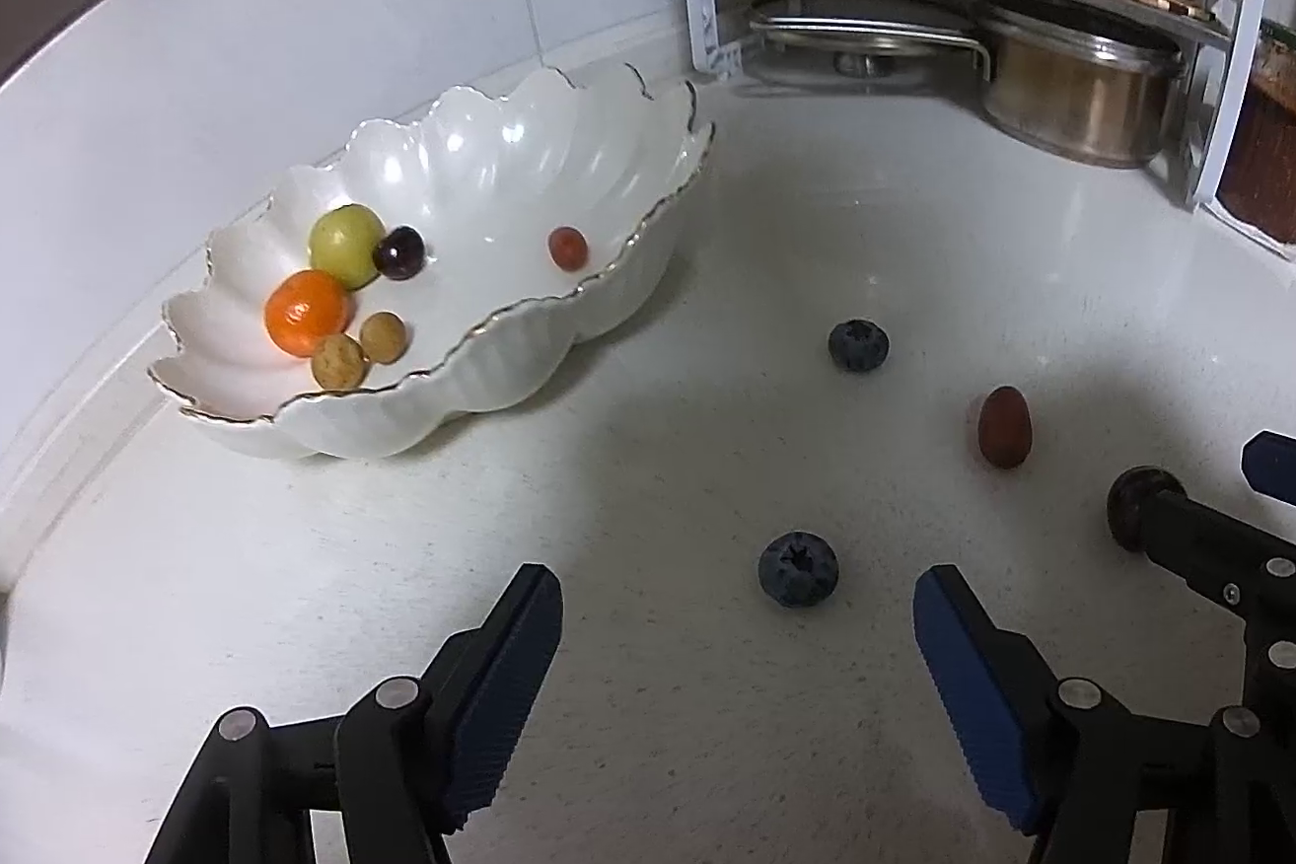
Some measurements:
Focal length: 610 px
**Suppose the frame were flipped horizontally; would the orange fruit located at (308, 309) then be rightward of the blueberry located at (801, 562)?**
yes

**If the blueberry located at (801, 562) and the orange fruit located at (308, 309) traded places in a tray, with the orange fruit located at (308, 309) moving to where the blueberry located at (801, 562) is, which way in the image would the orange fruit located at (308, 309) move, right or left?**
right

**Trimming the image from the bottom edge upward, which of the blueberry located at (801, 562) or the orange fruit located at (308, 309) stays visible longer?**
the orange fruit

